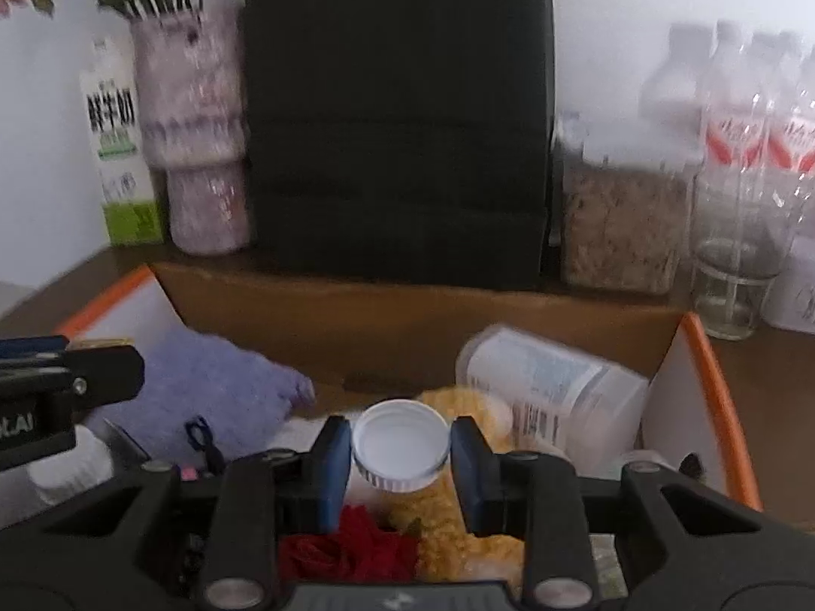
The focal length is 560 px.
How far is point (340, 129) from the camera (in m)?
0.440
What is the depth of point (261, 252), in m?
0.536
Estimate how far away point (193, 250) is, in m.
0.541
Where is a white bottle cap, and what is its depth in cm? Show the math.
Location: (401, 438)
Endpoints: (400, 400), (400, 492)
Size in pixels = 492 - 400 = 92 px
Real size ≈ 2.2 cm
Distance from the camera = focal length * real size / size in pixels = 560 * 2.2 / 92 = 13.4 cm
